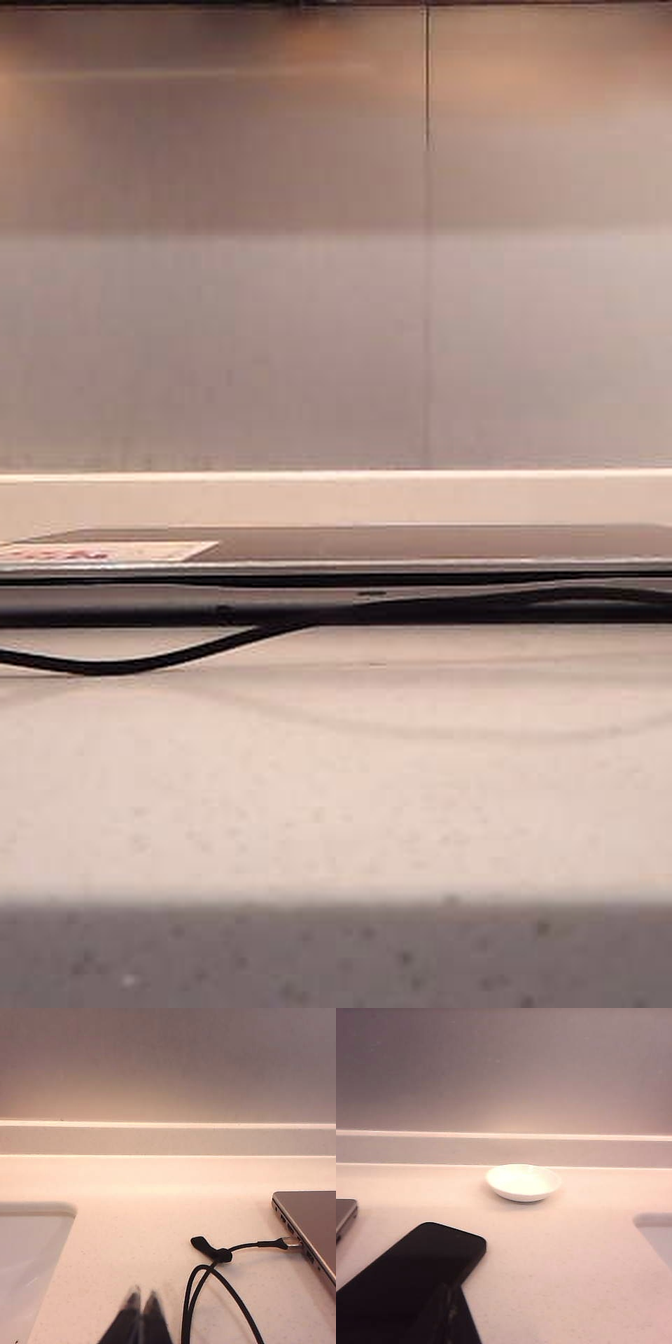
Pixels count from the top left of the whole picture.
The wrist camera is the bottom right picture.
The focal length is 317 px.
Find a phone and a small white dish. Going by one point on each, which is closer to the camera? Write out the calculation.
Phone: pixel (394, 1287), depth ≈ 25.9 cm
Small white dish: pixel (523, 1182), depth ≈ 46.6 cm
Comparison: 25.9 < 46.6
Closer: phone
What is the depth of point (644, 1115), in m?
0.523
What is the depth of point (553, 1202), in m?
0.423
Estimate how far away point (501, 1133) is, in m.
0.531
